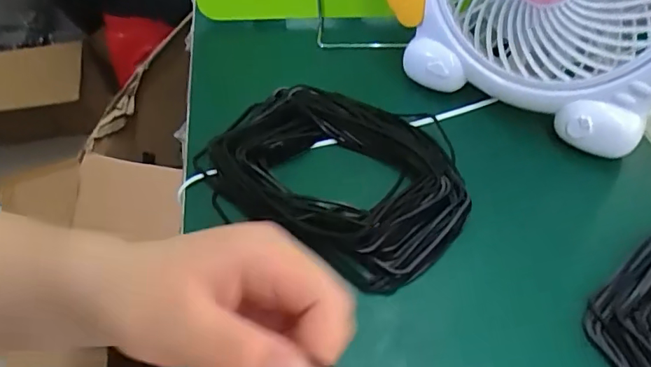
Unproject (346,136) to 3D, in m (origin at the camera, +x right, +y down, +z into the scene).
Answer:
(0.018, -0.042, 0.441)

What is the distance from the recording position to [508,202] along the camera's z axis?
0.414 meters

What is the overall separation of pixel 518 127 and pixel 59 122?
162.2 cm

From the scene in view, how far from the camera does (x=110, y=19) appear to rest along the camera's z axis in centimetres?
124.0

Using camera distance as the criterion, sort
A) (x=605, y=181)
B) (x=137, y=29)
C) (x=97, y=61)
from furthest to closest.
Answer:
(x=97, y=61) → (x=137, y=29) → (x=605, y=181)

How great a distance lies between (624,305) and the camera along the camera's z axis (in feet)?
1.049

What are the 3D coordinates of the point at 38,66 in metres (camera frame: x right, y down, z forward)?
(-0.816, -0.331, 1.413)

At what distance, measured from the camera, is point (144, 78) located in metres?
0.966

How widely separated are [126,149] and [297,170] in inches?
18.37

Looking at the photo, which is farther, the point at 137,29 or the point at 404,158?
the point at 137,29

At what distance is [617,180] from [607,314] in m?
0.121

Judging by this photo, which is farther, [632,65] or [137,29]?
[137,29]

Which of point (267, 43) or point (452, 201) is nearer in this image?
point (452, 201)

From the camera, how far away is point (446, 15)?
42.4 cm

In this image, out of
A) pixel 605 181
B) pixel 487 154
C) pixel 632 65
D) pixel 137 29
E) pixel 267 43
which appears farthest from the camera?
pixel 137 29

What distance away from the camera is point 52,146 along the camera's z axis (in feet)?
5.630

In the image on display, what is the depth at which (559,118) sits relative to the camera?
40.5cm

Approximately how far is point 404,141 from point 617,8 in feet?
0.569

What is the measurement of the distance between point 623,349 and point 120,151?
71.1cm

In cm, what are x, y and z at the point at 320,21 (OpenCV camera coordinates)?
(-0.5, -18.5, 56.8)

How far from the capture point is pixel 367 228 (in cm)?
35.6

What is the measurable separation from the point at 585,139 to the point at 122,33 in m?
1.149

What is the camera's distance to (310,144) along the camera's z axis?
441mm
